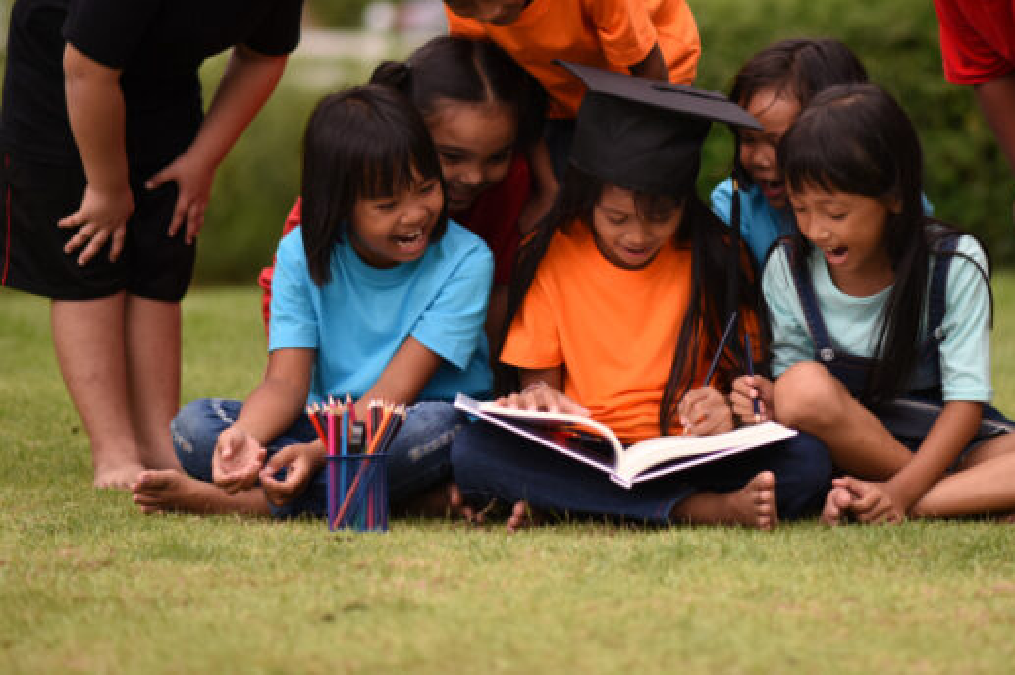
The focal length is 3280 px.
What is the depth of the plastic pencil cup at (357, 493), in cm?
715.2
